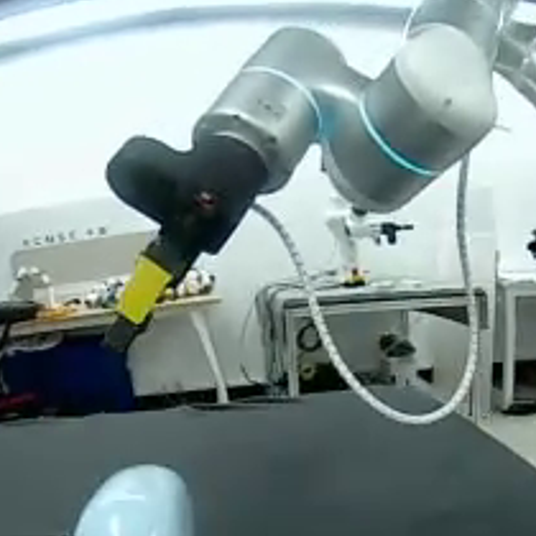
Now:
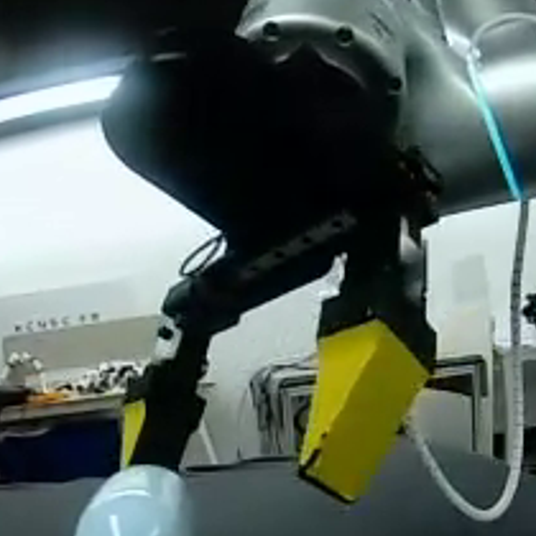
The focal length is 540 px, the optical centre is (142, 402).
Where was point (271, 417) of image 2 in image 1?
[275, 334]
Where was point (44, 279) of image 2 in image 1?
[52, 195]
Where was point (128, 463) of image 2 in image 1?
[152, 463]
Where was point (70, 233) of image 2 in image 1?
[77, 149]
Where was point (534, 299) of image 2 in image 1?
out of view
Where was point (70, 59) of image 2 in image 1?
out of view
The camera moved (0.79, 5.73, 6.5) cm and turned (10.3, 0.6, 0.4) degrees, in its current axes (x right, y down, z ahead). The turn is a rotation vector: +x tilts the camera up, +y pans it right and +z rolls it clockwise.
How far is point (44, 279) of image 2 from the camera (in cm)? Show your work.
In image 1: (52, 195)
Lens distortion: too large to triangulate
Estimated depth ≈ 314.0 cm
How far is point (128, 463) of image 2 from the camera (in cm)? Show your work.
In image 1: (152, 463)
Lens distortion: small
With the camera's turn undone = (152, 463) rotated by (-10.3, -0.6, -0.4) degrees = (147, 564)
Parallax in y = 564 − 463 = 101 px
Pixels from centre = 564 − 402 = 162 px
Depth = (focal length × move down − pixels from centre × move ahead) ÷ parallax = (540 × 5.73 − 162 × 6.5) ÷ 101 = (3094.2 − 1053) ÷ 101 = 2041.2 ÷ 101 = 20.2 cm
